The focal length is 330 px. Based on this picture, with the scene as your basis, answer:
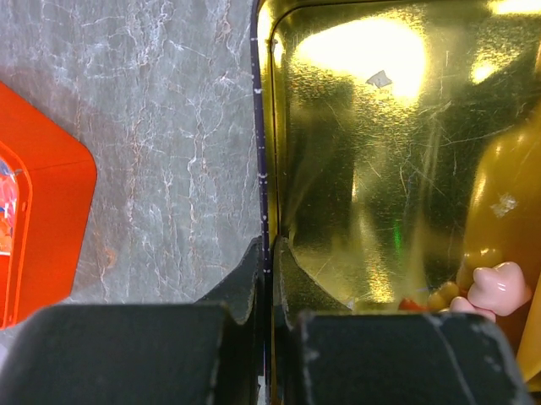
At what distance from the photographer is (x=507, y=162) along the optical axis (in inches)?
6.17

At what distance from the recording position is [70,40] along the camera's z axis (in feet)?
0.806

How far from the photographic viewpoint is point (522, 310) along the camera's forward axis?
0.166m

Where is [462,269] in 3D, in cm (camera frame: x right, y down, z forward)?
(10.0, 3.5, 17.6)

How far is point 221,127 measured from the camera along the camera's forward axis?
212 millimetres

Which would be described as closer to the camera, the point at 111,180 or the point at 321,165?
the point at 321,165

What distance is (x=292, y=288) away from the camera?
89 millimetres

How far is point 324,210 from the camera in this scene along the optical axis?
0.186 meters

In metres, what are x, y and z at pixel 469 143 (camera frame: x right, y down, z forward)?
(0.094, -0.029, 0.159)

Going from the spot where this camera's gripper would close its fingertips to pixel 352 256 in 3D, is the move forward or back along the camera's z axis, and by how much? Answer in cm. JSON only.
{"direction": "forward", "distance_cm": 4.1}

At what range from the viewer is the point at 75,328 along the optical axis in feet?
0.108

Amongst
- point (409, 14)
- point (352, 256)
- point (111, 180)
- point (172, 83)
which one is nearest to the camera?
point (409, 14)

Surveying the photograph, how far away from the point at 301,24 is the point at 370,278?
14.1 centimetres

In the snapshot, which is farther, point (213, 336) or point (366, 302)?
point (366, 302)

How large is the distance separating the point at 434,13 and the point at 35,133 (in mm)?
281

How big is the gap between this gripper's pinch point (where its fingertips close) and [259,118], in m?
0.058

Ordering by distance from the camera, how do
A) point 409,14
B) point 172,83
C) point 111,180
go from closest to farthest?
point 409,14, point 172,83, point 111,180

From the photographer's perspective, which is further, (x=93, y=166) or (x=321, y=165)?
(x=93, y=166)

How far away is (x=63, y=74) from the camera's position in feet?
0.848

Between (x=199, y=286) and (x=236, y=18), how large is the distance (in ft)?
0.618

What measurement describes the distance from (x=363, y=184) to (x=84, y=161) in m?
0.218

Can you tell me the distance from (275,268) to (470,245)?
4.80 inches

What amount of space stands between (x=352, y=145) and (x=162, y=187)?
14.6 cm

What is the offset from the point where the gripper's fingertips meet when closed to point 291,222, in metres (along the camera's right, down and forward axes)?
(0.011, -0.008, 0.043)

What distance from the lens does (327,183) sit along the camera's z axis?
18.1 cm

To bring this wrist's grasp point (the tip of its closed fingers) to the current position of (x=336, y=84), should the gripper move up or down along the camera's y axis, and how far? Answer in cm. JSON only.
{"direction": "up", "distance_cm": 7.8}

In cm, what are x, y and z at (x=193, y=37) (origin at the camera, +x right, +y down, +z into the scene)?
(-5.1, -10.3, 20.3)
